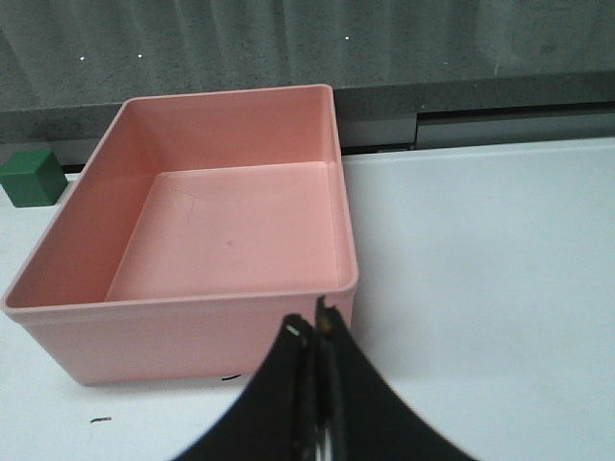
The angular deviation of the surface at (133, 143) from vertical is 3 deg.
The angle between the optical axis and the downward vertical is 49 deg.
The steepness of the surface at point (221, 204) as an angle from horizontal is 0 deg.
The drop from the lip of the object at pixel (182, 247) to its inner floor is 9.8 cm.
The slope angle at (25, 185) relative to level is 89 deg.
